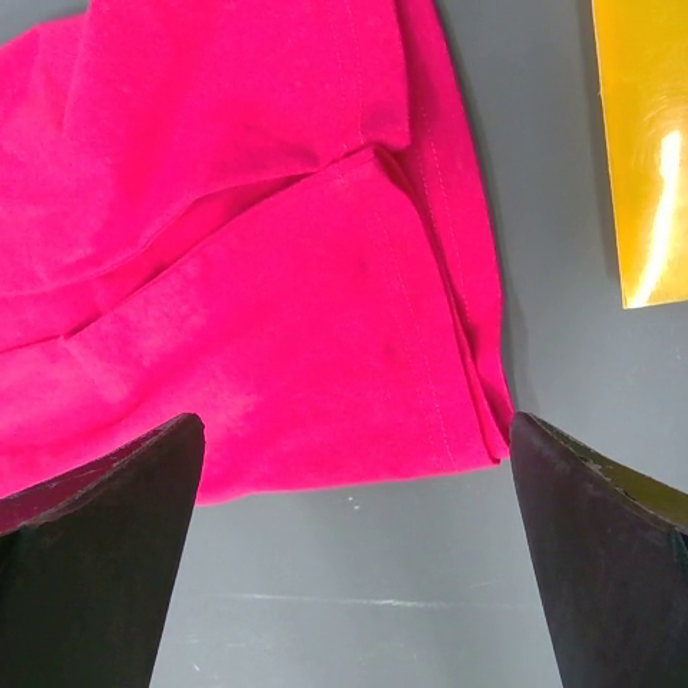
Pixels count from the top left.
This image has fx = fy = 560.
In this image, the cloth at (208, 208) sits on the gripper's left.
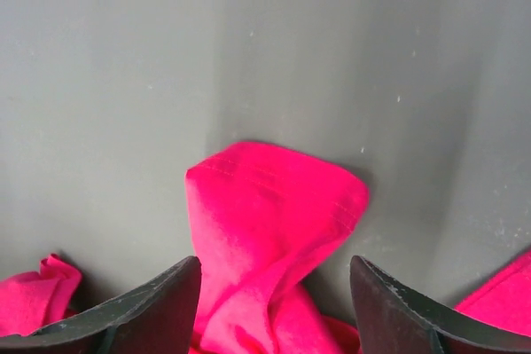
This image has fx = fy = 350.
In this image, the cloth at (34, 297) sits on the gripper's left.
